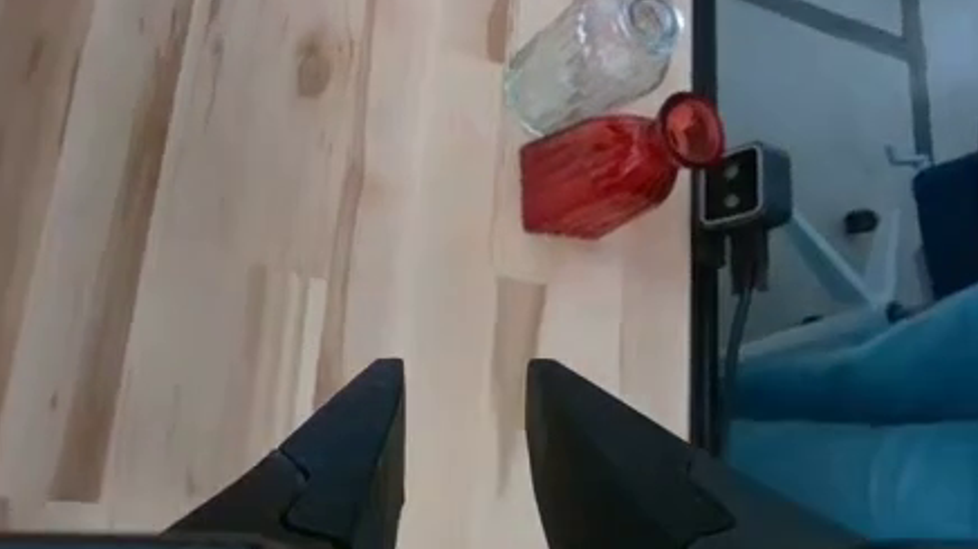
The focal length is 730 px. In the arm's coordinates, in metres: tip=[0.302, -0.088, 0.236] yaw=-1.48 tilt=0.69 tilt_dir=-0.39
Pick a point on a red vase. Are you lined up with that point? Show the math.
Red vase: pixel (600, 169)
Where the gripper would land if lowered vertically: (240, 431)
Offset right in the image ≈ 0.160 m
Offset up in the image ≈ 0.126 m
Image right, in the arm's axes = (cos(yaw), sin(yaw)) = (cos(-1.48), sin(-1.48)) = (0.091, -0.996)
Image up, in the arm's axes = (-sin(yaw), cos(yaw)) = (0.996, 0.091)
Move = offset right × image right + offset up × image up = 0.160 × (0.091, -0.996) + 0.126 × (0.996, 0.091) = (0.140, -0.148) m
Target = tip + move = (0.302, -0.088) + (0.140, -0.148) = (0.442, -0.236) m
Distance to move = √(0.140² + (-0.148)²) = 0.204 m
Lined up (within 0.02 m)? 0.204 ≥ 0.02, so no
